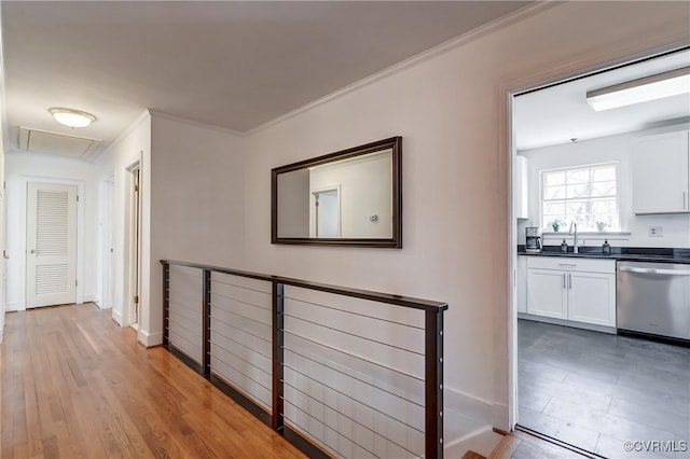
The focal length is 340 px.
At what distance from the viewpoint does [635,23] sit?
1.58m

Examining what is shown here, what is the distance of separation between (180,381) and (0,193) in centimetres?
280

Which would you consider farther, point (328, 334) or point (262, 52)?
point (328, 334)

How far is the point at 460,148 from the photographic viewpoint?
2.20 m

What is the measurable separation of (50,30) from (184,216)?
1.97 metres

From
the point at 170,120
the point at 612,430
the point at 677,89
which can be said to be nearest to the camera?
the point at 612,430

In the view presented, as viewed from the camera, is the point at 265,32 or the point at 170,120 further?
the point at 170,120

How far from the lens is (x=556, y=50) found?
1803 mm

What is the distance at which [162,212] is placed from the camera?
354 centimetres

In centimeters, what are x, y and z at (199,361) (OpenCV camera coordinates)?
(-132, 120, 304)

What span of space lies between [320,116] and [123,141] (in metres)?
2.83

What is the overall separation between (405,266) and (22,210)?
19.4 ft

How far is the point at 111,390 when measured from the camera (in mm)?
2479

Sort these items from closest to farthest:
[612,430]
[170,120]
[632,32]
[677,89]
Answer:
[632,32] < [612,430] < [677,89] < [170,120]

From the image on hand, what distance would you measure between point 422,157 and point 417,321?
1182 millimetres

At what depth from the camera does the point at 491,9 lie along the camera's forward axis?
6.21 ft

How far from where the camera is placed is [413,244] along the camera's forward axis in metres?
2.47

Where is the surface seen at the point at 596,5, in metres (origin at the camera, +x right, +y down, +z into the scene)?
(1.26, -1.12, 1.68)

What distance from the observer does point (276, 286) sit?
6.90 feet

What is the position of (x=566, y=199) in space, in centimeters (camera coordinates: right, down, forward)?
(318, -43, 482)

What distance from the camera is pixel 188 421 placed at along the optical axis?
6.84 feet

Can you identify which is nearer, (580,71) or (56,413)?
(580,71)

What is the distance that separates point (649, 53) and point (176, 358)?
3949 millimetres
